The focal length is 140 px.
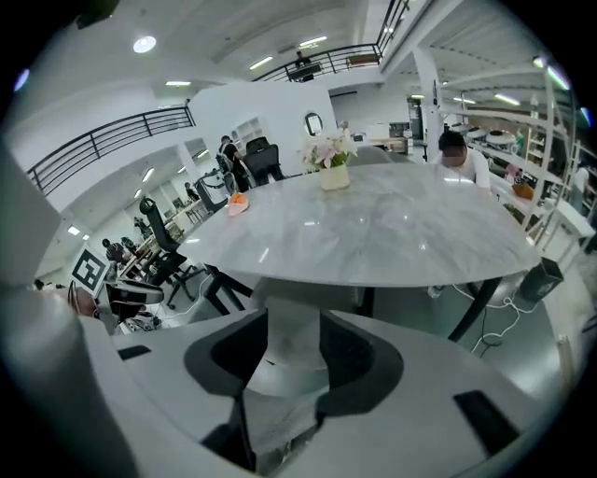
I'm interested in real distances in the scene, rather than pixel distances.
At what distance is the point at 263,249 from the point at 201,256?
8.97 inches

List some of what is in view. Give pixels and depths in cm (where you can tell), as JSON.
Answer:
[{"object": "person", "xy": [458, 155]}, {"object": "white marble table", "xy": [373, 233], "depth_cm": 24.9}, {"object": "chair", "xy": [290, 323], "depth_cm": 43.2}]

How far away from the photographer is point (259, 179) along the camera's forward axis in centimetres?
193.2

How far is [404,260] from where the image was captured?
184mm

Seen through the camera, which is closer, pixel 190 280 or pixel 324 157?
pixel 324 157

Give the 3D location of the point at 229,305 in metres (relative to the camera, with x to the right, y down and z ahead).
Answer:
(-0.573, 0.559, 1.099)

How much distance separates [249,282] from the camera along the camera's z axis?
4.145 ft

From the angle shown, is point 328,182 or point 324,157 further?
point 328,182

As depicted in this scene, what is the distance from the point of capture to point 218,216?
2.129 ft

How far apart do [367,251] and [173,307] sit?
2.045 meters

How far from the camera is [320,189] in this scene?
497 millimetres

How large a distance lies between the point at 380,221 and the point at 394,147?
6.630m

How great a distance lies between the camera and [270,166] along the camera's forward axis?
6.136 feet

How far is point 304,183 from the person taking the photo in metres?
0.628

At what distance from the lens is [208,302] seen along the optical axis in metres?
0.389

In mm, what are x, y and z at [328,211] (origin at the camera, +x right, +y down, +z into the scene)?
(86, -78, 359)

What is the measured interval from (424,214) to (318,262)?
26.1 cm

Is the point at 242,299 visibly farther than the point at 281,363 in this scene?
Yes
